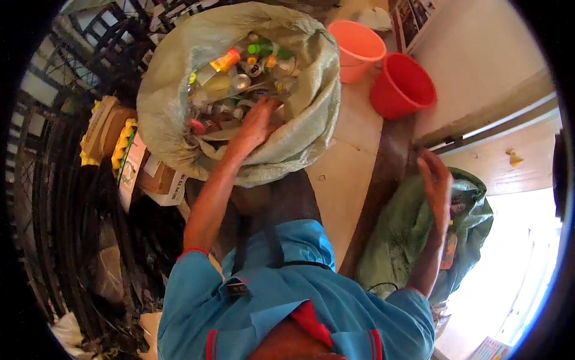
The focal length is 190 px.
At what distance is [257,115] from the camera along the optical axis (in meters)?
0.365

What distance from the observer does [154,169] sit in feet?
1.849

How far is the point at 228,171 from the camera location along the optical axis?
1.159 ft

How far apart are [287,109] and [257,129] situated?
0.088m

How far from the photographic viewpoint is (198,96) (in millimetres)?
516

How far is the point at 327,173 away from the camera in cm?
83.6

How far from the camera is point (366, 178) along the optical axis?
0.844m

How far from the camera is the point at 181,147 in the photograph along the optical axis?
1.310 ft

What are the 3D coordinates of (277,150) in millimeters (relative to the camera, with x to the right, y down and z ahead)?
(-19, -54, 390)

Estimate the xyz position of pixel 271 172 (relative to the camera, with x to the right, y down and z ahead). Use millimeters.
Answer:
(-38, -9, 474)

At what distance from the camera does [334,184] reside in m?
0.833

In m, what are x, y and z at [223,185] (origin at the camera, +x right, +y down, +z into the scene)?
(-0.124, 0.019, 0.351)

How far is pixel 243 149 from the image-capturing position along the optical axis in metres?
0.356
